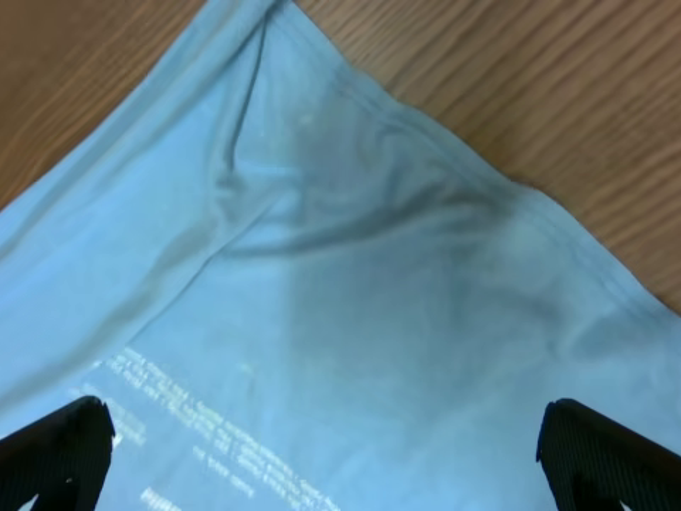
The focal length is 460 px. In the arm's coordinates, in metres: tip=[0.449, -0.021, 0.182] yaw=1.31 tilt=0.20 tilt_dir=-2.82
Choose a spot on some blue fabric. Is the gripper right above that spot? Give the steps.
Blue fabric: pixel (327, 305)
Going straight down, the gripper lands at: (361, 231)
Error right in the image ≈ -0.020 m
Error up in the image ≈ -0.048 m
Image right, in the arm's axes = (cos(yaw), sin(yaw)) = (cos(1.31), sin(1.31)) = (0.258, 0.966)
Image up, in the arm's axes = (-sin(yaw), cos(yaw)) = (-0.966, 0.258)
Move = error right × image right + error up × image up = -0.020 × (0.258, 0.966) + (-0.048) × (-0.966, 0.258) = (0.041, -0.032) m
New position = tip + move = (0.449, -0.021) + (0.041, -0.032) = (0.490, -0.053) m
Length of the move = √(0.041² + (-0.032)²) = 0.052 m
Lined up (within 0.02 m)? 0.052 ≥ 0.02, so no
